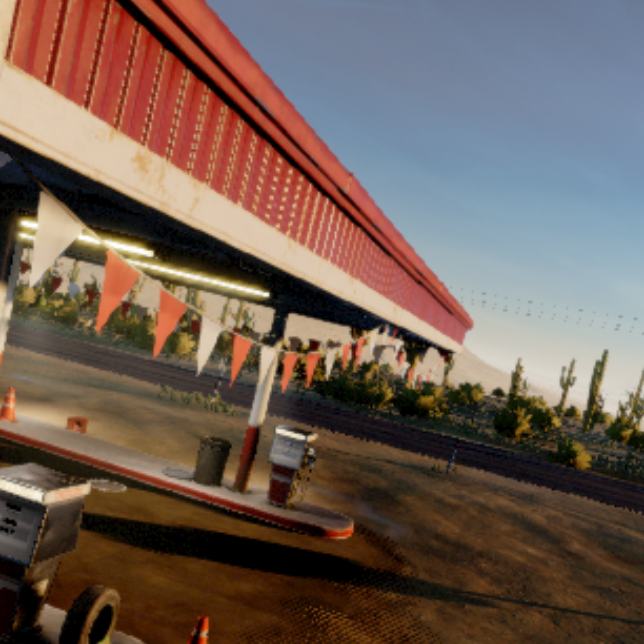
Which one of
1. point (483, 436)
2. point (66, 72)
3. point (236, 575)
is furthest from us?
point (483, 436)

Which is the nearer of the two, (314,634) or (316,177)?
(316,177)

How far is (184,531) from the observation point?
36.0 ft

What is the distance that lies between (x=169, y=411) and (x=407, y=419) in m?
16.1

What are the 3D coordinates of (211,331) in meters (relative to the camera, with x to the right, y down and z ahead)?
(-0.68, 0.09, 4.38)

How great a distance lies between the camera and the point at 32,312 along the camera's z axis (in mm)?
43922

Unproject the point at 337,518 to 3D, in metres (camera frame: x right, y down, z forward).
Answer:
(0.35, 4.00, 13.09)

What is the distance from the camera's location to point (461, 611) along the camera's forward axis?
9846 millimetres

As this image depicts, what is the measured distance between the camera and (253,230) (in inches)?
151

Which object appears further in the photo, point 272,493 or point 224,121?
point 272,493

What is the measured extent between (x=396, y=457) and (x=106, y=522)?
40.8ft

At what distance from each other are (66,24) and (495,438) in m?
33.2

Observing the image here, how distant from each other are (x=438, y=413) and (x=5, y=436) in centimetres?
2717

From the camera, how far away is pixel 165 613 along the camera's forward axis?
7855 millimetres

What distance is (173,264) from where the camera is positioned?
33.5 feet

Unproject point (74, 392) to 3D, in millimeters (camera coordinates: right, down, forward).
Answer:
(-7412, 2319, 21125)

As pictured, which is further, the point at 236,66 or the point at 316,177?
the point at 316,177

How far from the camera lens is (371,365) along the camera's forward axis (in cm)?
7762

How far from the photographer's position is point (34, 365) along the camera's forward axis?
978 inches

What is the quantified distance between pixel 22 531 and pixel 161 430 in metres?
12.5

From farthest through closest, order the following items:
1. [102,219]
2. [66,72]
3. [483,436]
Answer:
[483,436] > [102,219] > [66,72]

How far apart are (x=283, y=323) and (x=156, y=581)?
19.7 feet

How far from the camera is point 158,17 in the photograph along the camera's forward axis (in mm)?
2640
